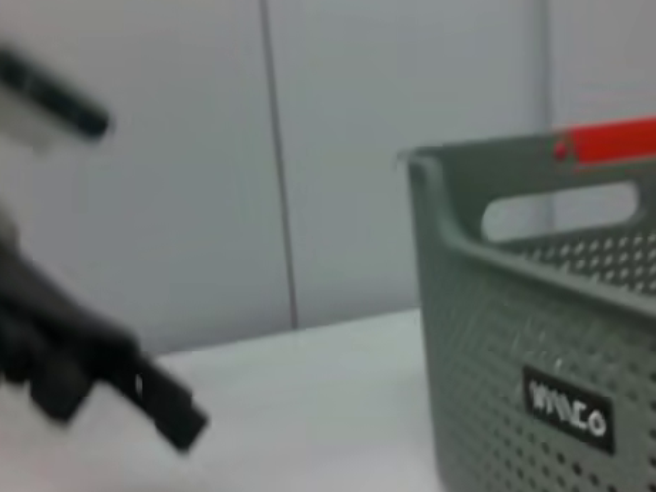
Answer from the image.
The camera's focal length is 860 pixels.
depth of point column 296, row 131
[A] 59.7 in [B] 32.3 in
B
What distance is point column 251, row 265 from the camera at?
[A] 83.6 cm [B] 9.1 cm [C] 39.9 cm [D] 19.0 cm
A
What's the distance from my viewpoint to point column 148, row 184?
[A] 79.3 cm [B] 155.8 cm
A
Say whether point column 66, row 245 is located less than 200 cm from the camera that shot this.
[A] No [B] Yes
B
